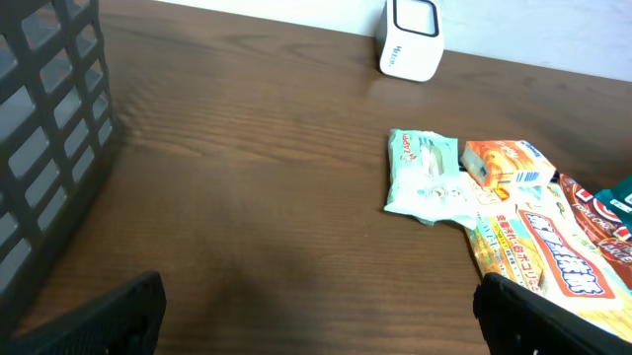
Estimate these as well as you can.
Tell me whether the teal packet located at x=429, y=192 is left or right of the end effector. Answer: right
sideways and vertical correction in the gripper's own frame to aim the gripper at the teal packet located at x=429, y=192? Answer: right 10.3 cm, then down 6.9 cm
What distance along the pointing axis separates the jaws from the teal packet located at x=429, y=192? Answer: 18.8 cm
